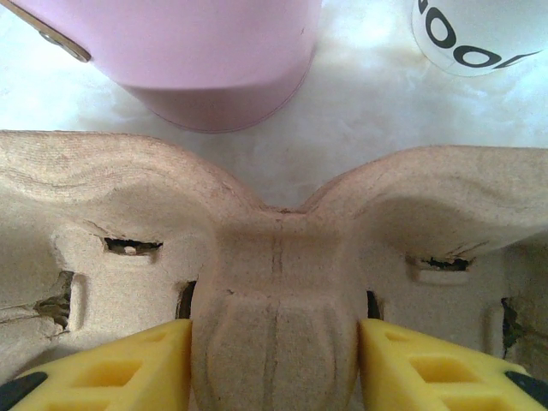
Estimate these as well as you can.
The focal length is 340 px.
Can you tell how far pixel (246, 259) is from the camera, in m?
0.087 m

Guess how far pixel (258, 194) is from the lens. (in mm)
176 mm

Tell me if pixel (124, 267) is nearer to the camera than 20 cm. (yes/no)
yes

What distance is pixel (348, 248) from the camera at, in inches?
3.6 in

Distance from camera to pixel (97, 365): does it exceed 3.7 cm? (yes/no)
yes

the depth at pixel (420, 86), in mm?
175 mm

